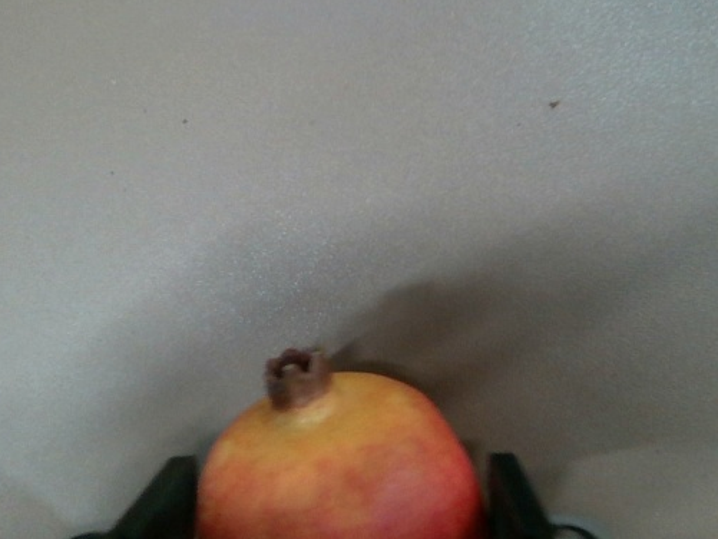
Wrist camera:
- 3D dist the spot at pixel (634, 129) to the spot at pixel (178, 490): 146 mm.
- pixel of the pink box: No pink box visible.
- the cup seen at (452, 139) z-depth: Not in this picture.
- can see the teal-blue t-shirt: NO.
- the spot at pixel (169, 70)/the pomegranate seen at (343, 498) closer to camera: The pomegranate seen at (343, 498).
